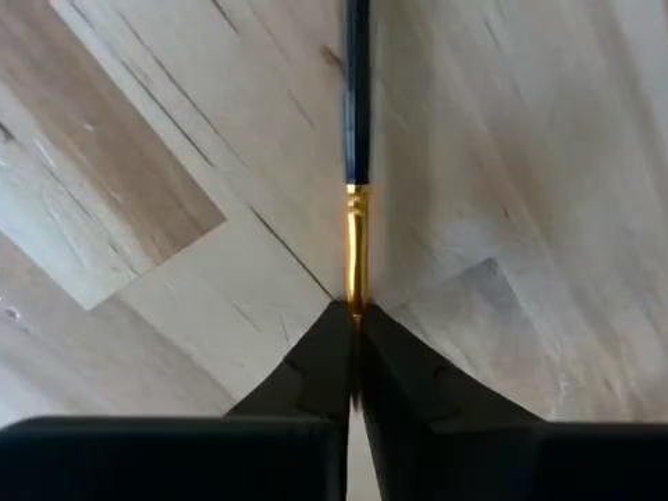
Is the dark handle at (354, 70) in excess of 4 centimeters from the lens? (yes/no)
Yes.
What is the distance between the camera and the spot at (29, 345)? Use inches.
3.9
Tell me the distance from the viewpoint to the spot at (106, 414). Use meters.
0.110
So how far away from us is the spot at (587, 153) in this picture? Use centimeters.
8.2
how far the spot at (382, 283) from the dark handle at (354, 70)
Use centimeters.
4.2
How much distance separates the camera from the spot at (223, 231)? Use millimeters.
87
